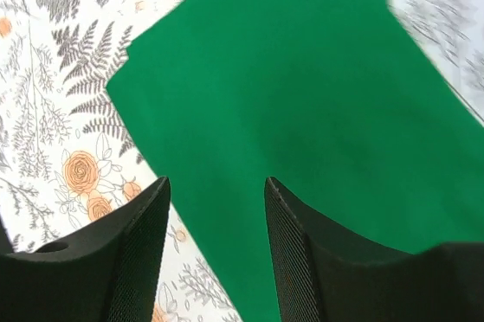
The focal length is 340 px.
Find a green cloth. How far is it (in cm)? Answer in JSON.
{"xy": [283, 74], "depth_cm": 23.2}
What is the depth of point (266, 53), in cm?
23.7
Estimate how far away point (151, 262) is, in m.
0.111
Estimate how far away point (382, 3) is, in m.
0.216
